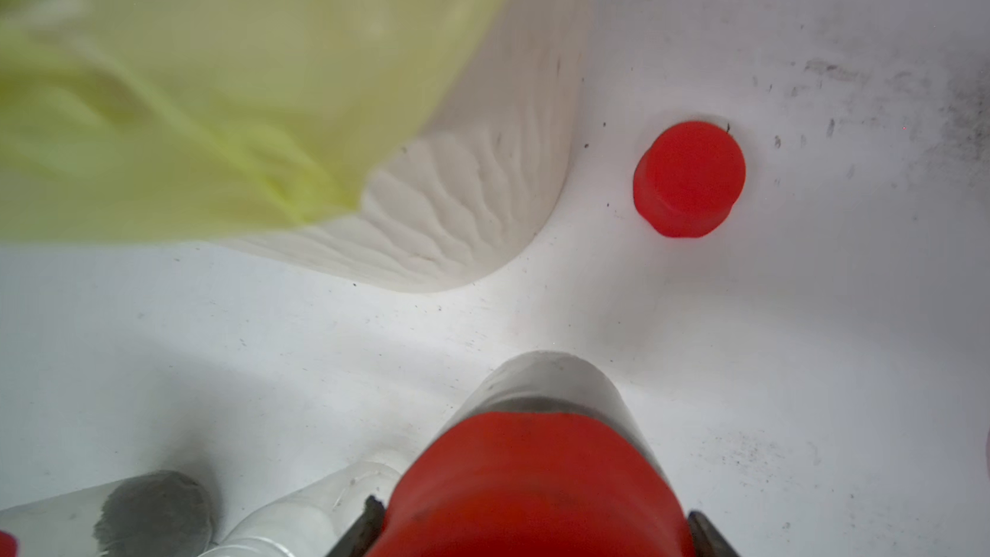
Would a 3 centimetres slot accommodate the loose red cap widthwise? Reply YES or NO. NO
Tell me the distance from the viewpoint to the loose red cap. 26.2 centimetres
